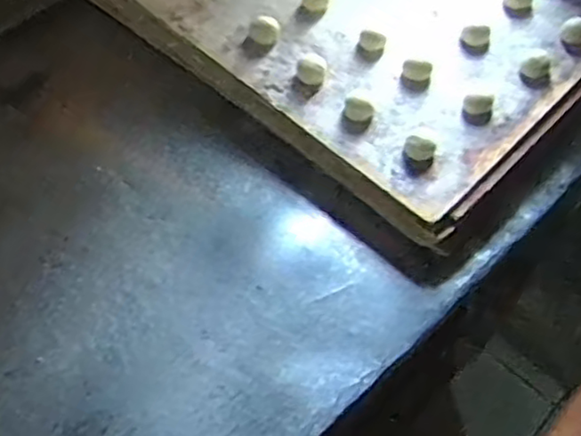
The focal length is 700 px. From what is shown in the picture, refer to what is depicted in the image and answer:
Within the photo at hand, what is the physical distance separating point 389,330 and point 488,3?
1.367 feet

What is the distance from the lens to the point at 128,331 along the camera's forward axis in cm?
66.2

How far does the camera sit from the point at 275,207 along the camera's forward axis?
74.3 centimetres

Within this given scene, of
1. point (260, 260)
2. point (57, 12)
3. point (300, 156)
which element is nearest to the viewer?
point (260, 260)

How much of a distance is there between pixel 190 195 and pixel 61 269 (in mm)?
151

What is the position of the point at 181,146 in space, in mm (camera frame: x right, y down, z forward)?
(-123, -80, 791)

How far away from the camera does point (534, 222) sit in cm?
74.7

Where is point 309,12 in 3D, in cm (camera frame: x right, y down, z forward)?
(2.2, -24.0, 81.8)

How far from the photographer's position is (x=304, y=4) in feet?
2.687

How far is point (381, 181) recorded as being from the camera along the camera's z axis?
2.328 feet

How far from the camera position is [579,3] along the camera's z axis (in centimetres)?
83.3

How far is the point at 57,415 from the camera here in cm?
62.4

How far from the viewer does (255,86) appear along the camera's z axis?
76.9 centimetres

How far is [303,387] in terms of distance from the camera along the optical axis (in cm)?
64.1

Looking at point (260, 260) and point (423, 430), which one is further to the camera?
point (423, 430)

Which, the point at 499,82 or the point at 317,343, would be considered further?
the point at 499,82

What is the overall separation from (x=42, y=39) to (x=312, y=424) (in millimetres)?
550

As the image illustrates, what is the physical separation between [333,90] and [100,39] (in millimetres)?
312

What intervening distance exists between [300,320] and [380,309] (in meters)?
0.079

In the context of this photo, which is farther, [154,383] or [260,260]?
[260,260]

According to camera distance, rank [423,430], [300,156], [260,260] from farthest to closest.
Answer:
[423,430]
[300,156]
[260,260]

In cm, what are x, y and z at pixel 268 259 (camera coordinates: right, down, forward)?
(-2.2, 4.2, 71.2)

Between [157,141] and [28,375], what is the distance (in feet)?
0.952
